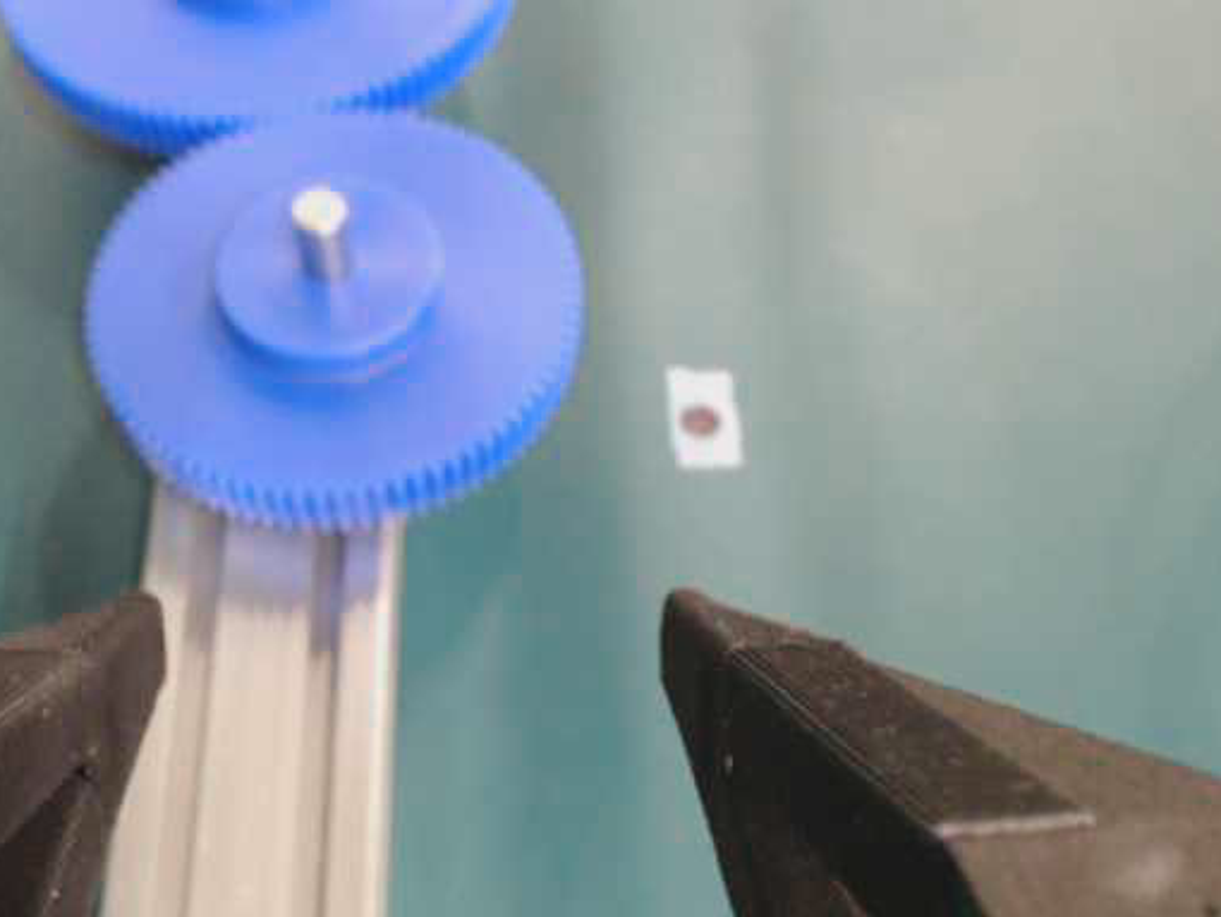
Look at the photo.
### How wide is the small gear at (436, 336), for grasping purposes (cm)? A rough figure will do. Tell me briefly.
Edge to edge, the small gear at (436, 336) spans 12 centimeters.

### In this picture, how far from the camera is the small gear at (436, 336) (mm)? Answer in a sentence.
The small gear at (436, 336) lies at roughly 365 millimeters from the camera.

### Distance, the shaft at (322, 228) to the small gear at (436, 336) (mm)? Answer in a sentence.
Measured point to point, the shaft at (322, 228) and the small gear at (436, 336) are 38 millimeters apart.

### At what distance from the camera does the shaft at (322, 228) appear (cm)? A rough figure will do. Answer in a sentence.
The estimated depth of the shaft at (322, 228) from the camera is 35 centimeters.

